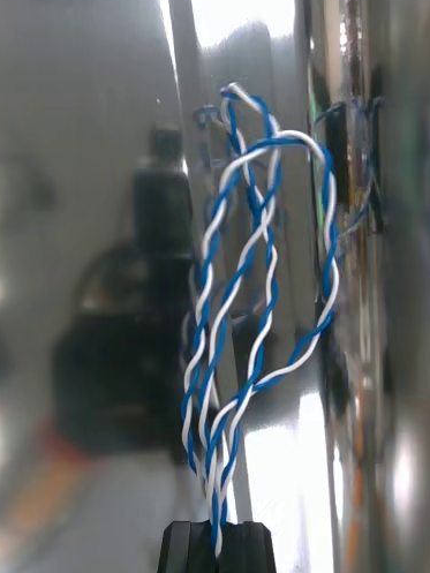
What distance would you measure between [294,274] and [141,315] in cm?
3.9

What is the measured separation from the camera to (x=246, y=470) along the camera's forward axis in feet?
0.399

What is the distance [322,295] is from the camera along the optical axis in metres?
0.114

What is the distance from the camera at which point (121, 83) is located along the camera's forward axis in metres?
0.102

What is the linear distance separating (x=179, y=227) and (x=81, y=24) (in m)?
0.047

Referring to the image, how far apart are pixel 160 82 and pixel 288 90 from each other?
29 millimetres

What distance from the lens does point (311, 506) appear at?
126mm

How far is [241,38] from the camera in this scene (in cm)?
10.2

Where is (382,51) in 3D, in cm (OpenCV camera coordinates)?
(3.6, -5.0, 9.9)

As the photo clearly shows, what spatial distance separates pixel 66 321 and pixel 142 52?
6.3 cm

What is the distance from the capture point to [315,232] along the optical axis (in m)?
0.111

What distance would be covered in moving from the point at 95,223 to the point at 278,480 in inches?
3.30

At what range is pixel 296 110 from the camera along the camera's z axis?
0.347 feet

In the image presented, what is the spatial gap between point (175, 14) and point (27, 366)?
8.7cm

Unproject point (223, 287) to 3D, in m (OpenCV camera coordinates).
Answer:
(0.002, 0.000, 0.112)

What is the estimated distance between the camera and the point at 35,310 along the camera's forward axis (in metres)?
0.109

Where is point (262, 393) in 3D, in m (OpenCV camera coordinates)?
(0.012, 0.028, 0.118)

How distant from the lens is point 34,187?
0.104 meters
